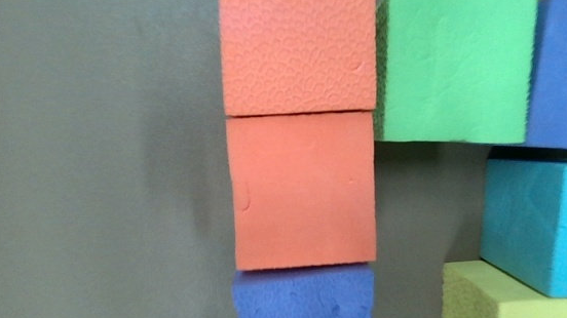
1. If objects in the photo were listed from top to bottom, which of the green cube seen at (454, 47) or the purple block seen at (304, 317) would come earlier?
A) the purple block
B) the green cube
B
2. Measuring how far the orange cube seen at (302, 168) is from the green cube seen at (454, 47), with the tape's end hooked on the green cube seen at (454, 47), which way does the tape run across the photo: right or left?
A) left
B) right
A
3. Facing the camera, which way do I nudge the green cube seen at (454, 47) so it gets nearer the orange cube seen at (302, 168), my right or left?
A) left
B) right
B
